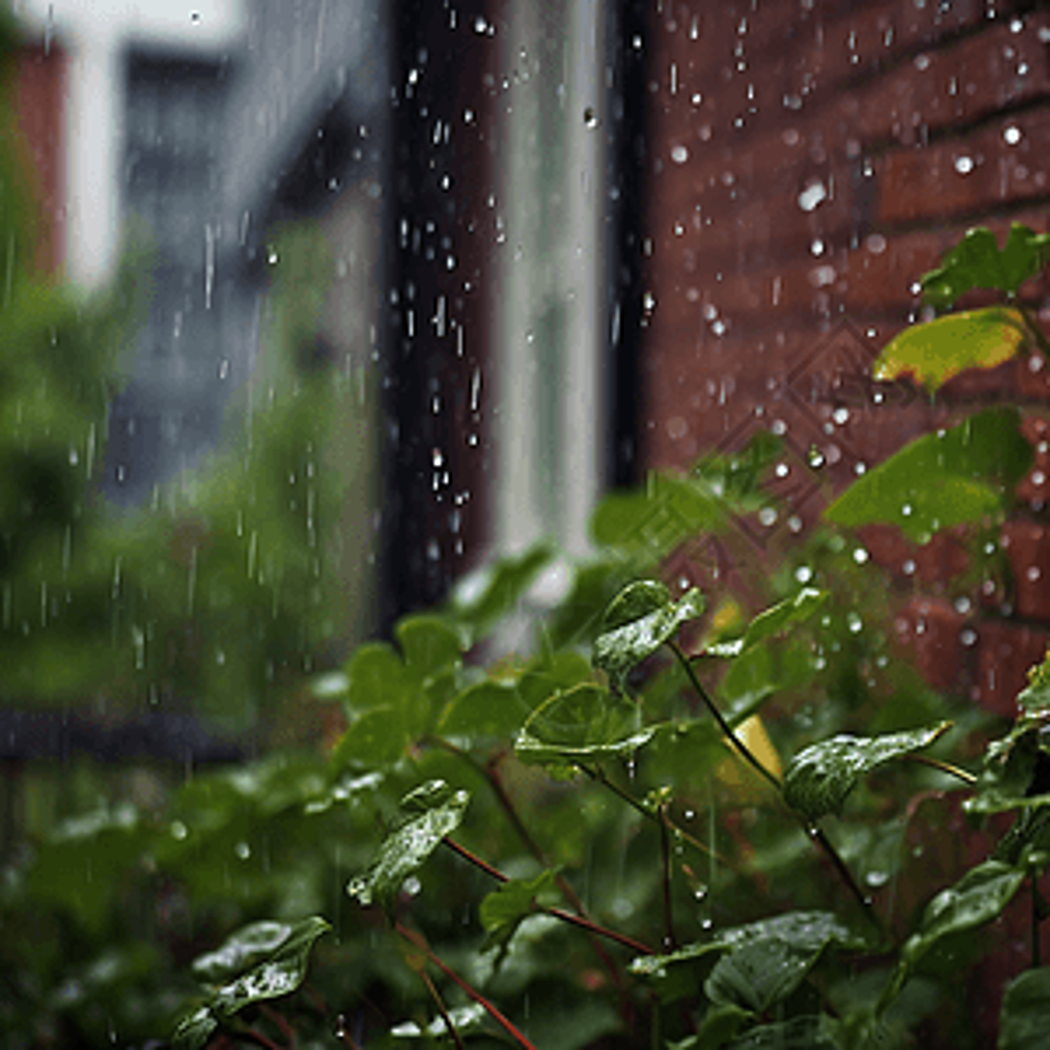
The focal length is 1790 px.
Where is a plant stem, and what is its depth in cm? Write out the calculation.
Location: (778, 785)
Edge pixels: (670, 645), (880, 929)
Span in pixels = √((880 - 670)² + (929 - 645)²) = 353 px
Real span ≈ 23.7 cm
Distance = focal length · real span / span in pixels = 1790 · 23.7 / 353 = 120.2 cm
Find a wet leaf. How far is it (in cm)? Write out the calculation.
Location: (939, 481)
Edge pixels: (834, 523), (1030, 446)
Span in pixels = √((1030 - 834)² + (523 - 446)²) = 211 px
Real span ≈ 15.5 cm
Distance = focal length · real span / span in pixels = 1790 · 15.5 / 211 = 131.5 cm
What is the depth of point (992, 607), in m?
1.527
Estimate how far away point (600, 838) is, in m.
1.538
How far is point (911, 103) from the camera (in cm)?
167.0
